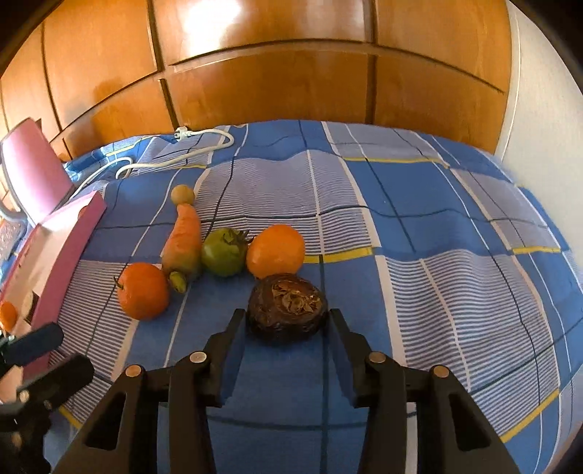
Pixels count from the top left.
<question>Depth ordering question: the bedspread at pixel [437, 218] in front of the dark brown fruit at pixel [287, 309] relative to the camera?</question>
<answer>No.</answer>
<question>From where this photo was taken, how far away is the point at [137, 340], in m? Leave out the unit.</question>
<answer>0.119</answer>
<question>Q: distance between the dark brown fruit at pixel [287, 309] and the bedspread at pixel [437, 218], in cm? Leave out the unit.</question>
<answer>16.2</answer>
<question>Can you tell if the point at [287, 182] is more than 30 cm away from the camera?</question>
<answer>No.</answer>
